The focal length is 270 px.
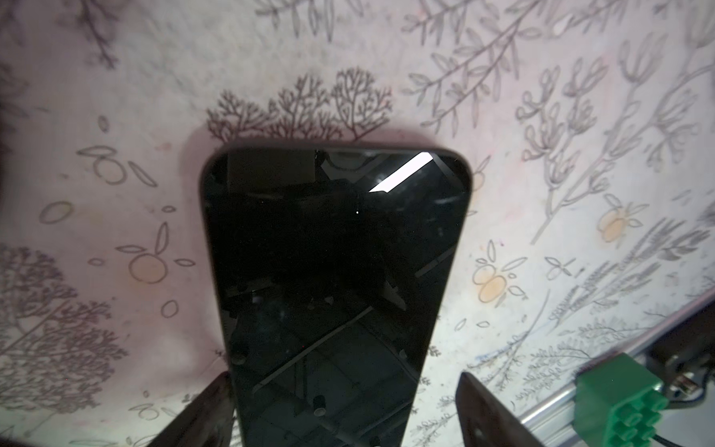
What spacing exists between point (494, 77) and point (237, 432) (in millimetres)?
148

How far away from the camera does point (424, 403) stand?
13.3 cm

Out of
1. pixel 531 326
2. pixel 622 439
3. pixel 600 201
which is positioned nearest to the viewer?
pixel 600 201

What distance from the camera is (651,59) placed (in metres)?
0.09

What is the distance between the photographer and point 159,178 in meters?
0.07

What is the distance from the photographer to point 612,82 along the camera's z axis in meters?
0.09

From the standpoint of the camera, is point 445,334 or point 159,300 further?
point 445,334

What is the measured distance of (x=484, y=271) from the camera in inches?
4.24

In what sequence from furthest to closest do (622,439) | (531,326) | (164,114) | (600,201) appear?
(622,439)
(531,326)
(600,201)
(164,114)

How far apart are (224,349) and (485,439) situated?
0.08 metres

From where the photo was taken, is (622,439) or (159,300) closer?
(159,300)

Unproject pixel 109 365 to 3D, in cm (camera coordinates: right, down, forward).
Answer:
(-7.8, 4.2, 8.0)

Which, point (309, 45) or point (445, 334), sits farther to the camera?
point (445, 334)

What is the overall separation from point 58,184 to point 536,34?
0.412 feet

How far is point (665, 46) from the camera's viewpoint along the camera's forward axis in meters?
0.09

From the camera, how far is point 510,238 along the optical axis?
0.10m

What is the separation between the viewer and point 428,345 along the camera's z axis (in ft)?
0.35

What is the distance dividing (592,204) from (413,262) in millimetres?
79

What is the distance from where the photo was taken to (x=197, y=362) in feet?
0.29

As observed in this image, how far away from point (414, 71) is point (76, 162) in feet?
0.27

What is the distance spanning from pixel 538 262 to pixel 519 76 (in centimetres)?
7.0

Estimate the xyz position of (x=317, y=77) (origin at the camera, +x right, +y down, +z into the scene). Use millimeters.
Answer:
(-10, -33, 66)

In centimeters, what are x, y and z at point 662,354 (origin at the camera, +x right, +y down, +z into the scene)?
(18.5, 7.4, 16.8)
